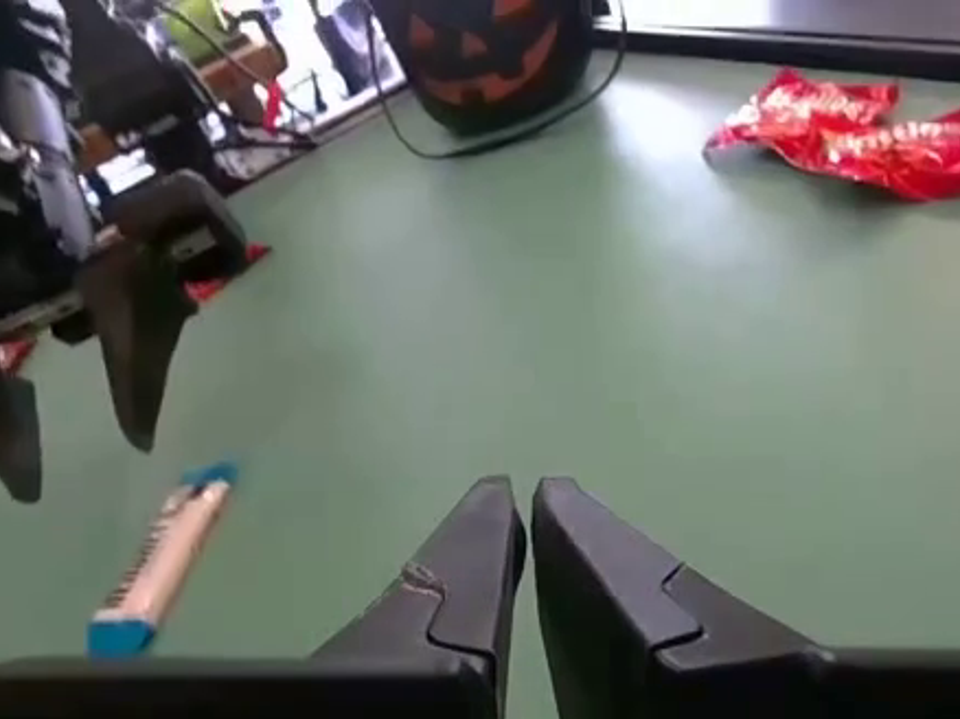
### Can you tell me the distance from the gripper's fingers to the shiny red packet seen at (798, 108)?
Roughly 32.6cm.

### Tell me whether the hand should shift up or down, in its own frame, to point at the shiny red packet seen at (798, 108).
Up.

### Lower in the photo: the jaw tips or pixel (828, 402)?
The jaw tips.

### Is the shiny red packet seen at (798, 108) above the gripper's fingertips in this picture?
Yes.

